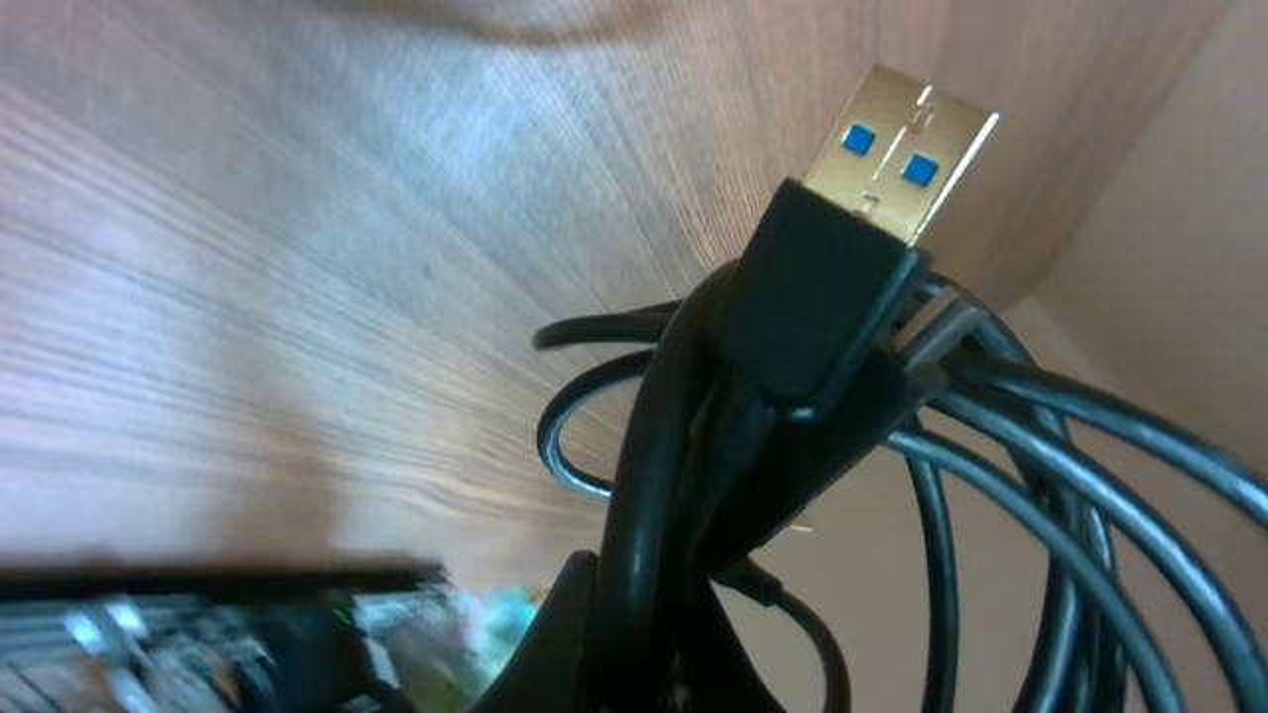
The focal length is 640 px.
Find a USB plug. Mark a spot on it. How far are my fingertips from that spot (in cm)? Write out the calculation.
Where the fingertips would meet: pixel (628, 585), depth ≈ 9.5 cm
USB plug: pixel (908, 135), depth ≈ 9.3 cm
Ahead = object depth - fingertip depth = 9.3 - 9.5 = -0.2 cm
Right of the fingertips ≈ 4.1 cm
Down from the fingertips ≈ -6.6 cm
Straight-line distance = √(ahead² + right² + down²) = √((-0.2)² + 4.1² + (-6.6)²) = 7.8 cm
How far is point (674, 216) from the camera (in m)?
0.322
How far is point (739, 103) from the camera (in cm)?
27.5
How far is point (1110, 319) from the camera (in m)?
0.744
